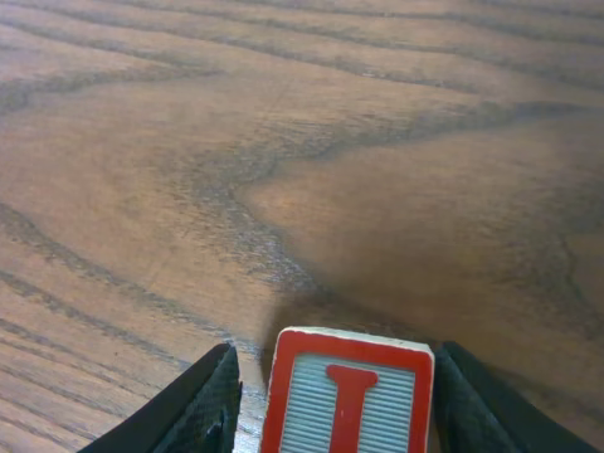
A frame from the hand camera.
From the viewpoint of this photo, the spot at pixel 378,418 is 7 centimetres away.
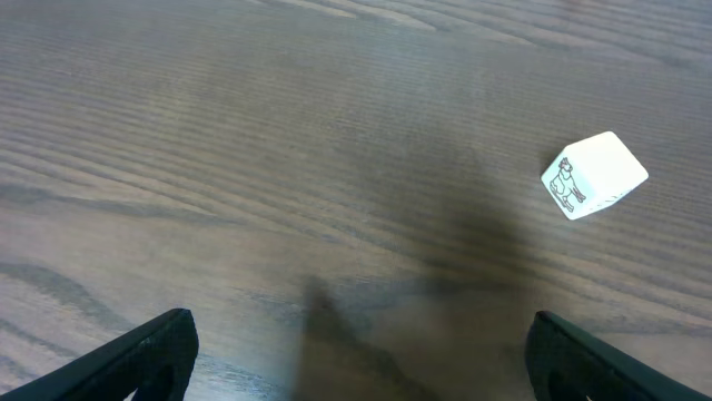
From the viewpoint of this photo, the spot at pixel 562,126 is 23 centimetres away.
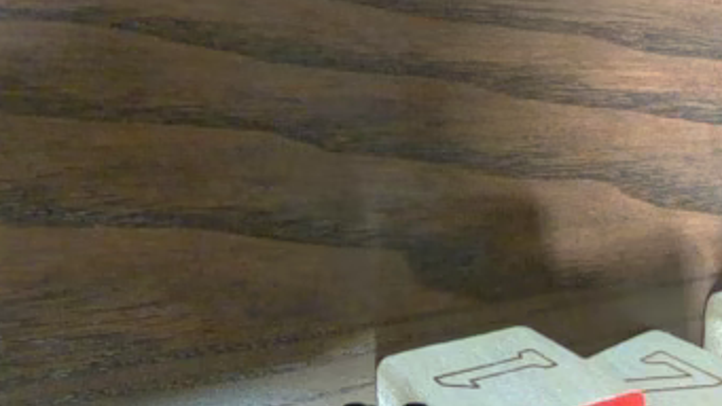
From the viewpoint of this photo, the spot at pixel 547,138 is 12 centimetres away.
